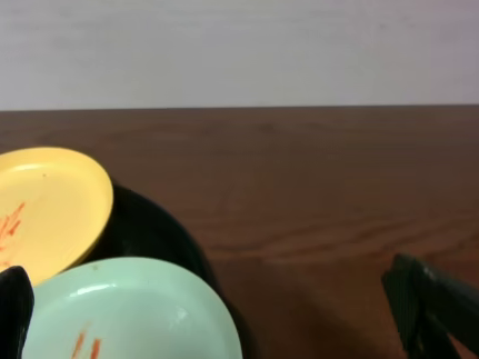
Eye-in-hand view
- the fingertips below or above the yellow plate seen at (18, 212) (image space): Below
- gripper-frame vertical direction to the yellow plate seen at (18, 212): Down
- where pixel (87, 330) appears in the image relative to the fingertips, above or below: Below
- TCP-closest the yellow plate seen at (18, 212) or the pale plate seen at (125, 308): The pale plate
